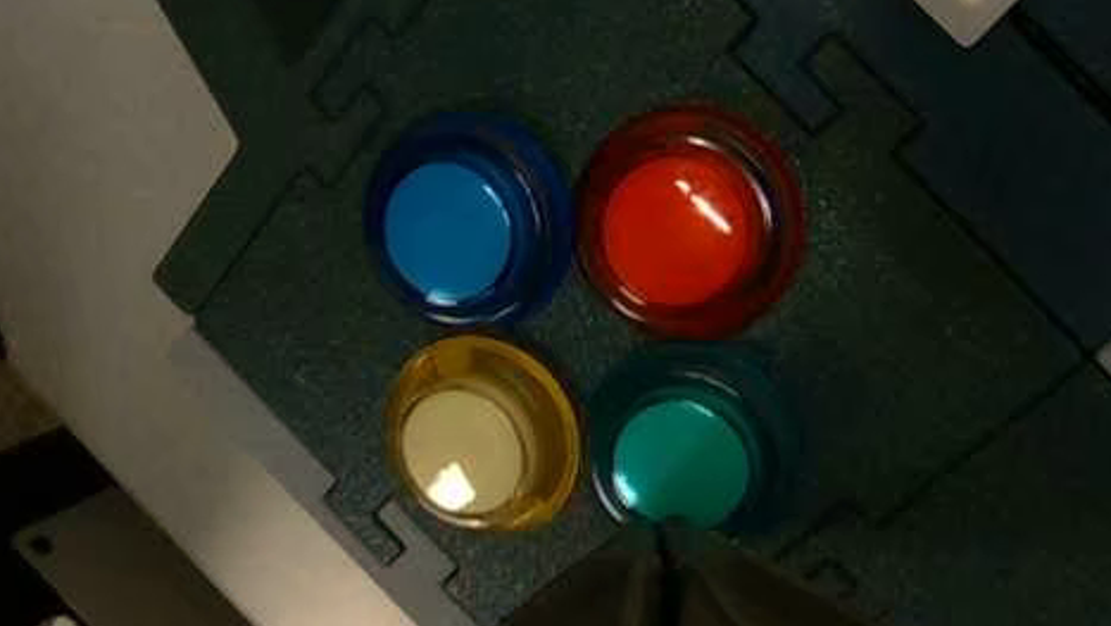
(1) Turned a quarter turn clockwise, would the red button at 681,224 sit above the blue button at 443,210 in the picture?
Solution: no
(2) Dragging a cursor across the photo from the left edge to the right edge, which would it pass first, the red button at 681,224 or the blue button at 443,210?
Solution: the blue button
